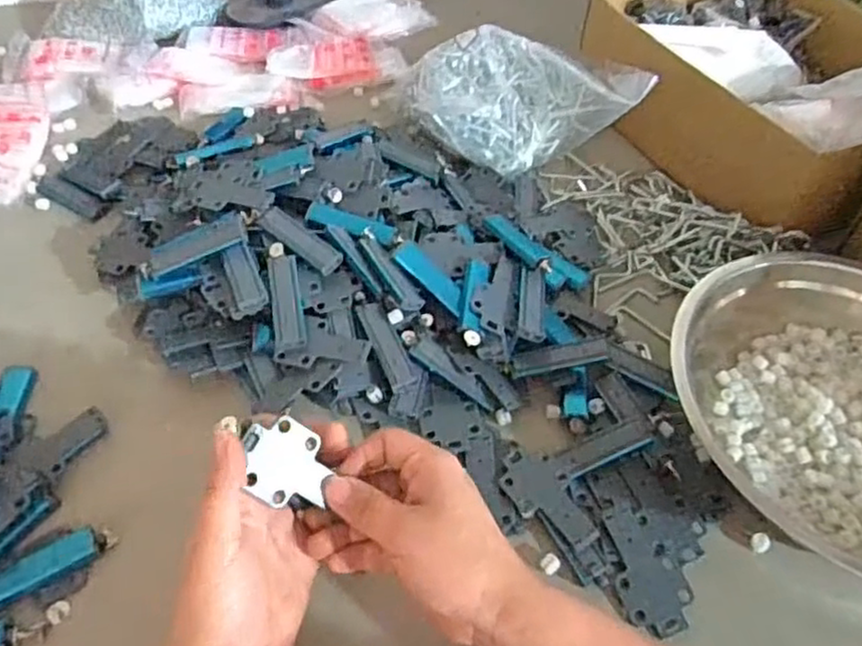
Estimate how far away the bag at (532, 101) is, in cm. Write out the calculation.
Edges: (415, 65), (613, 123)
Real size ≈ 21.1 cm
Size in pixels = √((613 - 415)² + (123 - 65)²) = 206 px
Focal length ≈ 690 px
Distance = focal length · real size / size in pixels = 690 · 21.1 / 206 = 70.7 cm
